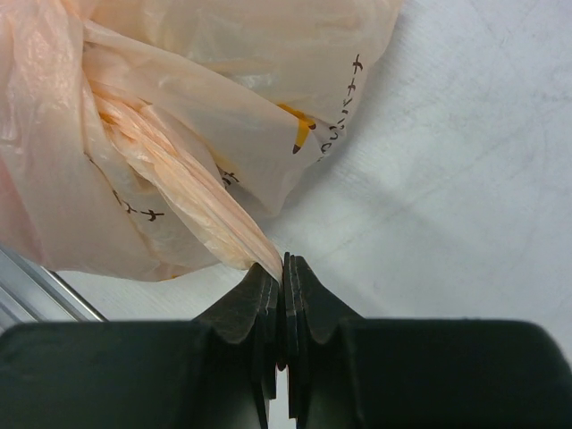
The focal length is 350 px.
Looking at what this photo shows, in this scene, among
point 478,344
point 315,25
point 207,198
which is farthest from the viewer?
point 315,25

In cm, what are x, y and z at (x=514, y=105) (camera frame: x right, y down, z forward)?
(16.3, -7.7, 24.6)

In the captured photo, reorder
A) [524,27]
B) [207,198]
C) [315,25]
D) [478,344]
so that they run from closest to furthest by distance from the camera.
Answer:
[478,344], [207,198], [315,25], [524,27]

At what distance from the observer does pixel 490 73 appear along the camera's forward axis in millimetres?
248

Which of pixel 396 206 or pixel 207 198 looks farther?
pixel 396 206

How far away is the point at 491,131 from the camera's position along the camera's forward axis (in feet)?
0.819

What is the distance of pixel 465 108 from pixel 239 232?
0.212 metres

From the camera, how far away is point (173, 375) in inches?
1.32

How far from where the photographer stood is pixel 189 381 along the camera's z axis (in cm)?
3.3

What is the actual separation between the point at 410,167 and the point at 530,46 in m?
0.115

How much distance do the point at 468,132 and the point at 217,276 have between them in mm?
223

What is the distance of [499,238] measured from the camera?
0.252 m

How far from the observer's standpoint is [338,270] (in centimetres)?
27.5

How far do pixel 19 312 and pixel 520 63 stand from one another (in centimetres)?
47.7

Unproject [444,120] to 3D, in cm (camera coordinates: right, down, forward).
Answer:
(11.7, -6.8, 25.5)

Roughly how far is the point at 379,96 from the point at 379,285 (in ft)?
0.471

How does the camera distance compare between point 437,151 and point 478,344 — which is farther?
point 437,151

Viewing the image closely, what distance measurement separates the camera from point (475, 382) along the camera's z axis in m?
0.033

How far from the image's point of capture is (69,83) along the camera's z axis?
134 millimetres

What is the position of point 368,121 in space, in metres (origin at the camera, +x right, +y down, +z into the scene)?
(0.064, -0.069, 0.266)

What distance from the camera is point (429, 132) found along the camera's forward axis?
0.258 meters

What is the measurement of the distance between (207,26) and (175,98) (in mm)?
46

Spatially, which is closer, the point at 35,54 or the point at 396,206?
the point at 35,54
